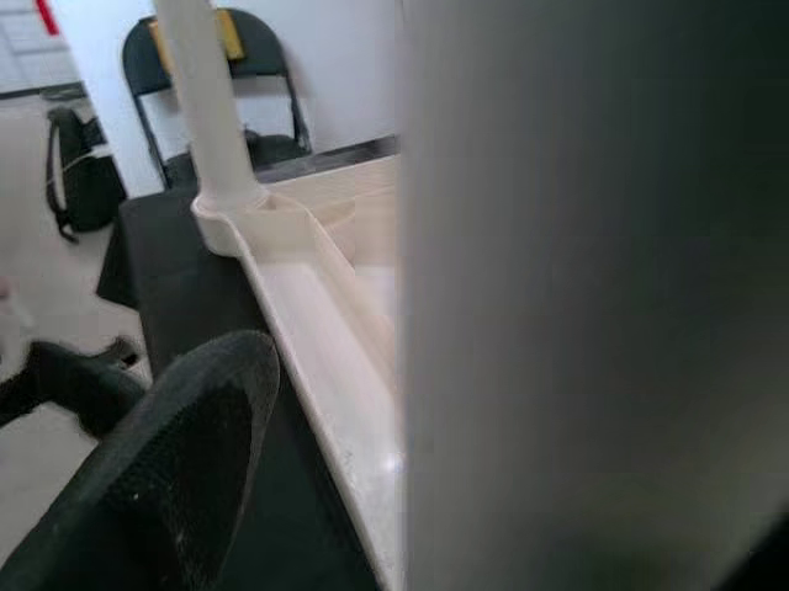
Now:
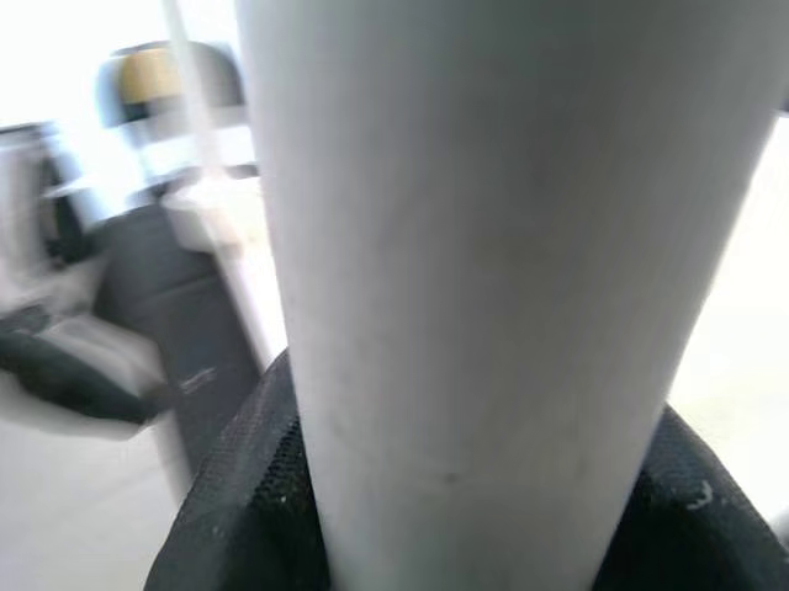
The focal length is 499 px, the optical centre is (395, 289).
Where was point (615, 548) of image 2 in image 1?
out of view
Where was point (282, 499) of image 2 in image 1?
on the gripper
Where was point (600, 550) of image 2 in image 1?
out of view
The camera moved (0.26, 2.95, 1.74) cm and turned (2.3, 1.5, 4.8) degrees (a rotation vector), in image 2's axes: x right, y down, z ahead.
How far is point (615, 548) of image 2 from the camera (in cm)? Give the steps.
Same point in image 1: out of view, so can't triangulate
Depth ≈ 6.1 cm
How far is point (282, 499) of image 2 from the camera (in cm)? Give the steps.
Same point in image 1: it moves with the camera, so can't triangulate
Depth ≈ 5.6 cm
